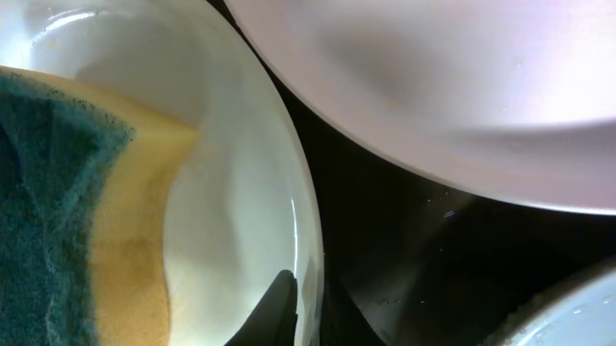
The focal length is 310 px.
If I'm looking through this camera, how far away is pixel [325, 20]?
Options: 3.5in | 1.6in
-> 3.5in
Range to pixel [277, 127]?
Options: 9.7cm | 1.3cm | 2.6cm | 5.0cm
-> 9.7cm
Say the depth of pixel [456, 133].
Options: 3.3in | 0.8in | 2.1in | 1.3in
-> 3.3in
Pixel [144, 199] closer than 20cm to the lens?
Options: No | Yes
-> Yes
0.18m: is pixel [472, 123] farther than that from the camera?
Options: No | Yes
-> No
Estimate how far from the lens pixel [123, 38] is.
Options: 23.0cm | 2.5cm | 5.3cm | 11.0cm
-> 11.0cm
